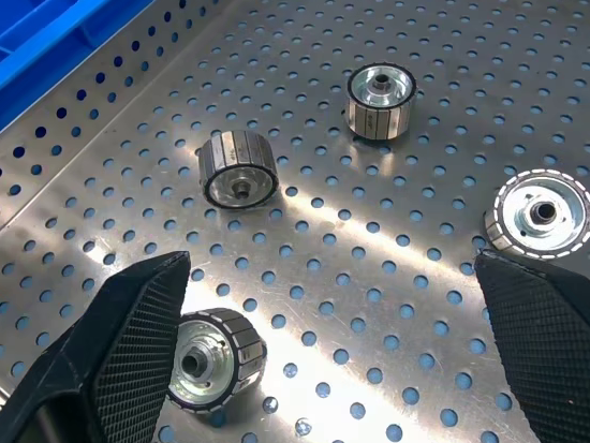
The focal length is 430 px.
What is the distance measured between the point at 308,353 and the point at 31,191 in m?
0.183

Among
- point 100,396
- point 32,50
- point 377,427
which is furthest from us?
point 32,50

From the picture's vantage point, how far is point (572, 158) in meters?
0.228

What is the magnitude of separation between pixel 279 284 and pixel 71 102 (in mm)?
161

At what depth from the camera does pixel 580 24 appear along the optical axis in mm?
273

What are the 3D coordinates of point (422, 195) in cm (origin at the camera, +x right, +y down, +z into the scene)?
(6.7, -1.3, 22.5)

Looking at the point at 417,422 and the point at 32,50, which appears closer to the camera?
the point at 417,422

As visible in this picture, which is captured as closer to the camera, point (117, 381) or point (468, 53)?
point (117, 381)

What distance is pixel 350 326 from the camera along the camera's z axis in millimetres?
194

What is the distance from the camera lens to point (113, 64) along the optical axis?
25.4 centimetres

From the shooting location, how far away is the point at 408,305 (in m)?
0.197

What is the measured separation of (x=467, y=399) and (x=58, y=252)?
8.30 inches

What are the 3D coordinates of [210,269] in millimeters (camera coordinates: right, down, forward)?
(-42, 24, 212)

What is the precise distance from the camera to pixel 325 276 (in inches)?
8.12

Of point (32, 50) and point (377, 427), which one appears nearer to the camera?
point (377, 427)

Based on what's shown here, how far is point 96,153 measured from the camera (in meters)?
0.257

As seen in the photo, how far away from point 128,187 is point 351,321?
0.477 ft

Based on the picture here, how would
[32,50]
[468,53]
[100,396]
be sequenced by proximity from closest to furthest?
[100,396] < [32,50] < [468,53]

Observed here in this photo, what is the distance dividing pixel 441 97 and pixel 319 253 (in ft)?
0.416

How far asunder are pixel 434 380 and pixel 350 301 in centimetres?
4.8

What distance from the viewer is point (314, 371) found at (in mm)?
185

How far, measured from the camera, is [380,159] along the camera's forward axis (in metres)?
0.239

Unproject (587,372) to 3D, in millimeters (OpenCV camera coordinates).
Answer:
(45, 23, 67)
